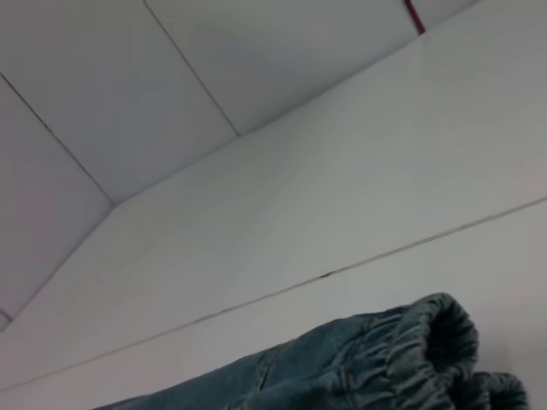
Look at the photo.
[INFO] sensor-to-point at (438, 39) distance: 32.3 in.
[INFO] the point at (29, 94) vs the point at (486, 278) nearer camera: The point at (486, 278).
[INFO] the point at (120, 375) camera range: 20.1 in.
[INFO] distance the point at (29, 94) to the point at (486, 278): 40.0 in.
